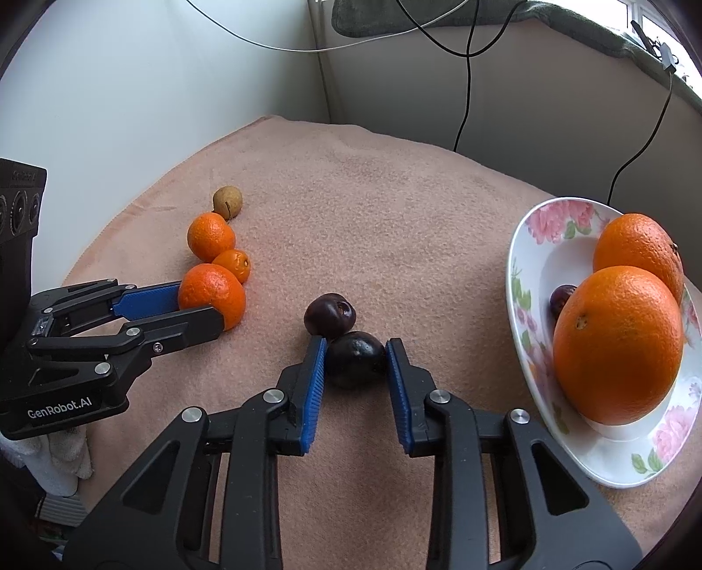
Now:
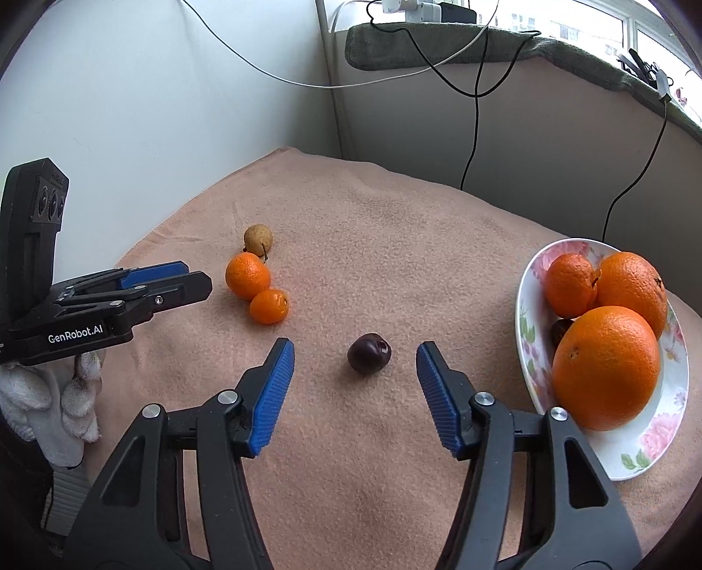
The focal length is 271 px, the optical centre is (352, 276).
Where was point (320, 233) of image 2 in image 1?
[292, 192]
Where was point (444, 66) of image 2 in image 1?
[434, 29]
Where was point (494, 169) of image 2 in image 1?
[488, 134]
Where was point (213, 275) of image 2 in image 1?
[182, 241]
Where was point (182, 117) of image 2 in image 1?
[161, 88]
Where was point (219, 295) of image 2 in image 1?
[182, 260]
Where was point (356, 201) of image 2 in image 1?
[334, 160]
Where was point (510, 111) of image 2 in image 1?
[504, 74]
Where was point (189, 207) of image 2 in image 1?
[169, 177]
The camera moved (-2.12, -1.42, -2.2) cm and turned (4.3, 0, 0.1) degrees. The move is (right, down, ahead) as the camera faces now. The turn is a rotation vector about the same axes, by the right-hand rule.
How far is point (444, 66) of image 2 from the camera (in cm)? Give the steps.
Match in image 1: (434, 29)
Lens distortion: too large to triangulate
Depth ≈ 27.2 cm
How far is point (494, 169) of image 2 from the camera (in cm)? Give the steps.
Match in image 1: (488, 134)
Lens distortion: too large to triangulate
Depth ≈ 33.0 cm
